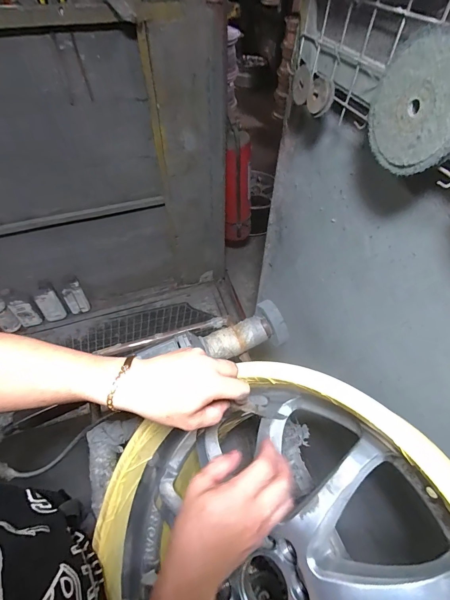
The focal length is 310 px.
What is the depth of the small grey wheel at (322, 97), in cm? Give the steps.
Endpoints: (325, 78), (314, 117)
True size ≈ 6.5 cm
Size in pixels = √((325 - 314)² + (117 - 78)²) = 41 px
Distance = focal length · true size / size in pixels = 310 · 6.5 / 41 = 49.1 cm
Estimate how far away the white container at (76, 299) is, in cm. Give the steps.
Endpoints: (68, 282), (84, 313)
True size ≈ 16.1 cm
Size in pixels = √((84 - 68)² + (313 - 282)²) = 35 px
Distance = focal length · true size / size in pixels = 310 · 16.1 / 35 = 142.6 cm
